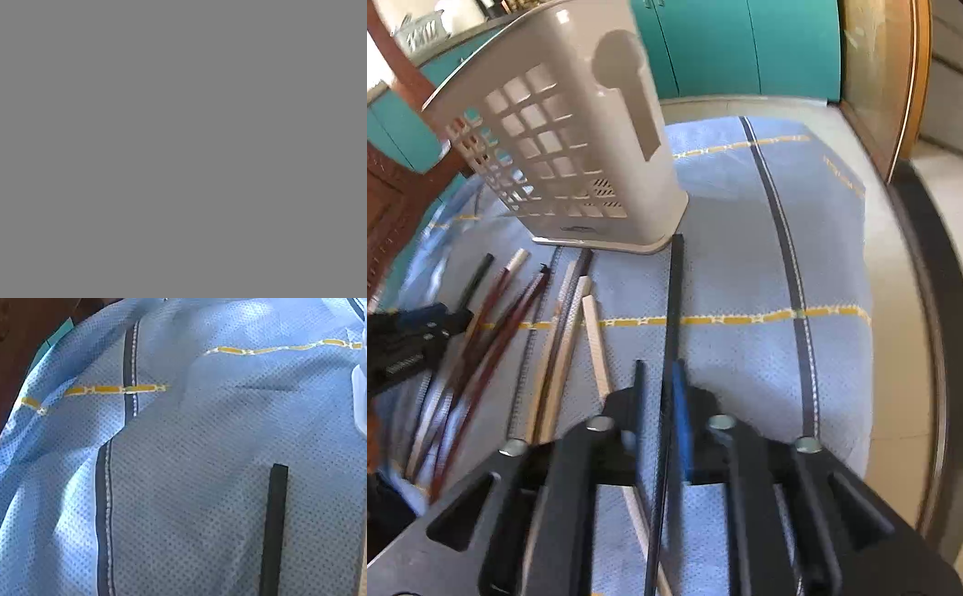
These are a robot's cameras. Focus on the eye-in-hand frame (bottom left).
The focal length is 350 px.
What's nearer the camera in this picture, the black chopstick at pixel <271, 564> or the blue cloth at pixel <170, 495>?

Going with the black chopstick.

how far past the spot at pixel <268, 414> is the spot at pixel <188, 307>, depth-wise

The spot at pixel <188, 307> sits 6.7 cm further back.

How much extra distance from the camera does the spot at pixel <319, 329> have compared with the spot at pixel <175, 510>?

I'd say 5.4 cm.

Please determine how far apart the spot at pixel <319, 329> and the blue cloth at pixel <170, 495> are.

My estimate is 13.8 cm.

From this vantage point, how far off is the spot at pixel <98, 425>?

18.7 cm.

Where along the depth axis is the spot at pixel <252, 538>, counting from the camera?

Looks like 12.7 cm.

Give an estimate of the distance between the spot at pixel <98, 425> and the black chopstick at pixel <271, 564>.

Roughly 11.8 cm in a straight line.

